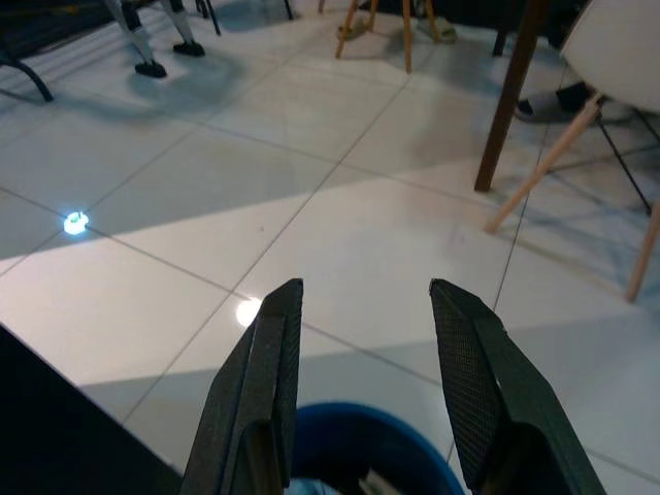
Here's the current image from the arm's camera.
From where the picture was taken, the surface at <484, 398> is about 75 mm away.
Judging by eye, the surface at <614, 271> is 957 mm from the camera.
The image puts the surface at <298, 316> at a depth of 96 mm.
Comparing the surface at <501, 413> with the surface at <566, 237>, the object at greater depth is the surface at <566, 237>.
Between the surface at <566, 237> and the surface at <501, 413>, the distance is 1111 mm.
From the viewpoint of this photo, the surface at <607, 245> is 1011 mm away.
